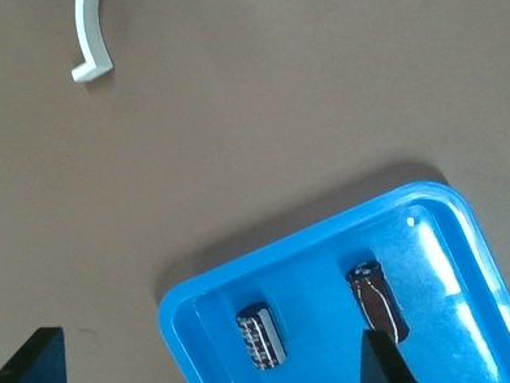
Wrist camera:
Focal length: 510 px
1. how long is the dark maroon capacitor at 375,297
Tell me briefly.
In real life, the dark maroon capacitor at 375,297 is about 2.6 in long.
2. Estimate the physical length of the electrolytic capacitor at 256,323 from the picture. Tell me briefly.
Along its longest axis, the electrolytic capacitor at 256,323 measures 2.0 in.
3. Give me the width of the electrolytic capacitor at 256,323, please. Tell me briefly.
The width of the electrolytic capacitor at 256,323 is 1.0 in.
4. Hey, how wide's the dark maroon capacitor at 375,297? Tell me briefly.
The dark maroon capacitor at 375,297 is roughly 1.1 in across.
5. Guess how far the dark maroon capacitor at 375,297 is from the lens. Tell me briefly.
In this image, the depth of the dark maroon capacitor at 375,297 is roughly 15.3 in.
